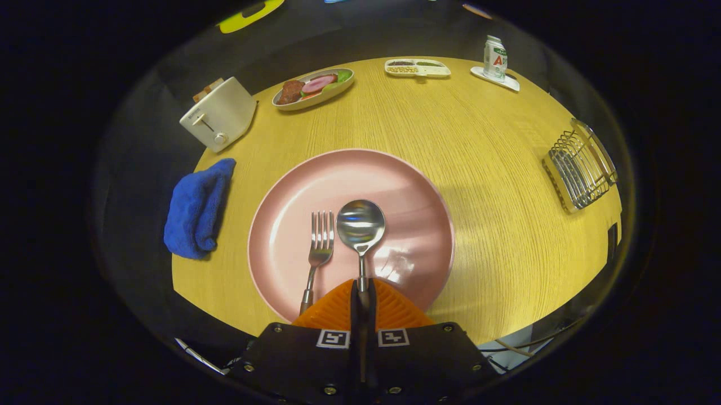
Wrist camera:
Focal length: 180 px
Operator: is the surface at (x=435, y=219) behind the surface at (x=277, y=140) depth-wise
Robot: Nope
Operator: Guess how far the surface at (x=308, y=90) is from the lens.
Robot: 30.7 cm, roughly.
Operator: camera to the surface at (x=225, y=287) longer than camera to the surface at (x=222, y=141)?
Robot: Nope
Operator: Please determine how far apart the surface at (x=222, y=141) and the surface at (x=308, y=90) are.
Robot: That's roughly 23.1 cm.
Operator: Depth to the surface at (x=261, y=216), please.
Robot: It's roughly 18.8 cm from the lens.
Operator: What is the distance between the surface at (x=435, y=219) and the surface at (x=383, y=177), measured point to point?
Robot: I'd say 7.3 cm.
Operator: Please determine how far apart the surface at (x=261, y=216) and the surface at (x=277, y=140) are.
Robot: Around 18.7 cm.
